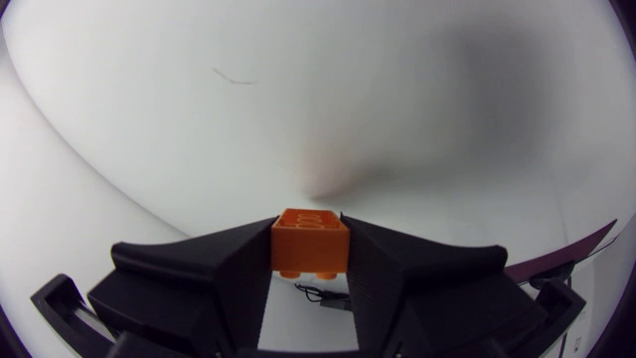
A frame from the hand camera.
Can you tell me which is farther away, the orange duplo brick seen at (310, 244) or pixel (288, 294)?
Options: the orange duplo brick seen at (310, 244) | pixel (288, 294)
pixel (288, 294)
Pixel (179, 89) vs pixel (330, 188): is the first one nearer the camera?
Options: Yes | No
Yes
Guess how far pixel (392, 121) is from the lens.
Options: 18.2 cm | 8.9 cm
8.9 cm
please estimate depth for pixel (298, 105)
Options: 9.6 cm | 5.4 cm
9.6 cm
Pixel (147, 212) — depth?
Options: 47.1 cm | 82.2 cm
47.1 cm
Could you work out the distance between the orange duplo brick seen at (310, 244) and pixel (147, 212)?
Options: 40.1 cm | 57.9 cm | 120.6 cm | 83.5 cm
57.9 cm
